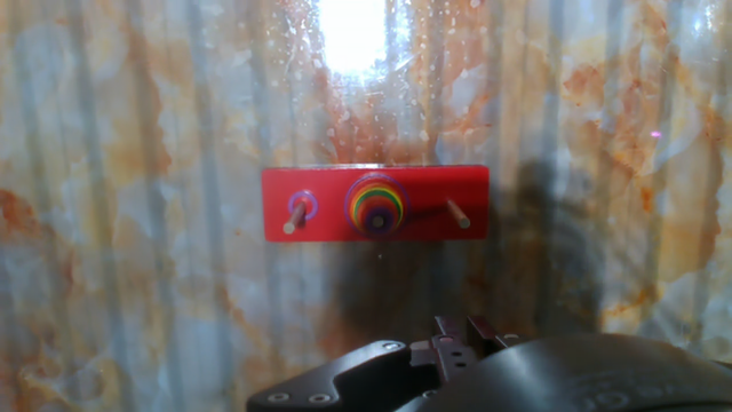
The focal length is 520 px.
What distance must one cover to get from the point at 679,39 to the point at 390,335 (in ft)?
1.073

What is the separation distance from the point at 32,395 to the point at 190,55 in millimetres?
327

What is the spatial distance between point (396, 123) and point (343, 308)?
161mm

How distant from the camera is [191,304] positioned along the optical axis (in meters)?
0.436

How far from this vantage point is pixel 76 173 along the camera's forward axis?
412mm

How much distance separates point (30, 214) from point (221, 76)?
19.2 centimetres

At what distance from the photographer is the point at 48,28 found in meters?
0.389

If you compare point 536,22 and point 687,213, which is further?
point 687,213

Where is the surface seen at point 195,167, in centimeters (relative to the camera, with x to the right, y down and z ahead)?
(-14.2, -3.2, 41.2)

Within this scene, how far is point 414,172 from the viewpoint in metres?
0.407

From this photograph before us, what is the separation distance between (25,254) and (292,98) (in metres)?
0.254

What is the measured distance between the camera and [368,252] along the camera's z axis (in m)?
0.428

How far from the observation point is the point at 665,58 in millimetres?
398

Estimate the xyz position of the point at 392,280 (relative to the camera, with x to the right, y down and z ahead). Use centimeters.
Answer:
(1.6, 6.1, 43.4)

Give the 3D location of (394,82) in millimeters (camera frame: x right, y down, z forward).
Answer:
(16, -97, 400)

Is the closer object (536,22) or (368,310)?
(536,22)

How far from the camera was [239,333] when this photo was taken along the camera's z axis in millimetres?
442

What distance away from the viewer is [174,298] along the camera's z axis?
1.427 feet

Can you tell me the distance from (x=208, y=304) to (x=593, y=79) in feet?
1.178

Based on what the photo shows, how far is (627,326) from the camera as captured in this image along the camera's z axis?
44.7 cm
